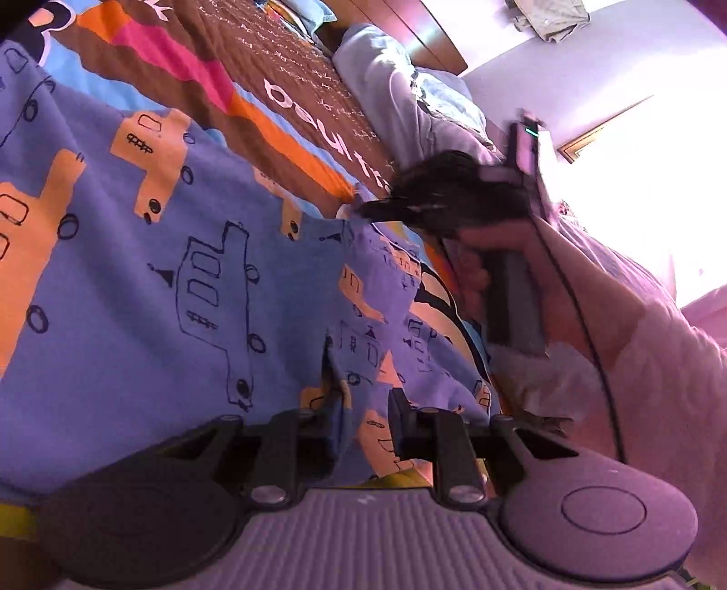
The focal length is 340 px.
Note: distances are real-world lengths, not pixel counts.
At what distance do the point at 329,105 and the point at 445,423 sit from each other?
0.66 m

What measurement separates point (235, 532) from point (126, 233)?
127 mm

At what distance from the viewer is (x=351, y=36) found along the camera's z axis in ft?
3.38

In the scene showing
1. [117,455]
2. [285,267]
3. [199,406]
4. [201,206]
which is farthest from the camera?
[285,267]

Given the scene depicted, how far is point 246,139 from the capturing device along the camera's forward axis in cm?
25.1

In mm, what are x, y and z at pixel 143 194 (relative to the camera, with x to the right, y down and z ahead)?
(-107, -58, 128)

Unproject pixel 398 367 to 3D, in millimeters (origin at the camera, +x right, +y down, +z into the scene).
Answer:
(25, 44, 274)

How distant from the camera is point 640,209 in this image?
88.0cm

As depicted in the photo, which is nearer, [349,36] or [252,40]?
[252,40]

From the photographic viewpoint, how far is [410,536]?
0.05 meters

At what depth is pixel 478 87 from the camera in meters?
1.60

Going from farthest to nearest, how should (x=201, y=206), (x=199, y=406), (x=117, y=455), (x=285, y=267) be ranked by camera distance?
(x=285, y=267) → (x=201, y=206) → (x=199, y=406) → (x=117, y=455)

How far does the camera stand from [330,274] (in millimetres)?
215

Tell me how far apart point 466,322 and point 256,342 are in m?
0.43

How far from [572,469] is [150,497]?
9.2 cm

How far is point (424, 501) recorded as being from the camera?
2.29 inches

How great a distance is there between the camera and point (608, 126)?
1027 mm

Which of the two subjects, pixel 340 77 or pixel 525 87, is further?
pixel 525 87

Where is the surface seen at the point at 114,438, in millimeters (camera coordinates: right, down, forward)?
(-75, 37, 74)

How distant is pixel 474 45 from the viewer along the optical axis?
1.51 m

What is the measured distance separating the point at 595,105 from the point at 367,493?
1.86 meters

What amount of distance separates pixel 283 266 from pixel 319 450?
12.9cm

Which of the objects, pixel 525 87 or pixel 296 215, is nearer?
pixel 296 215
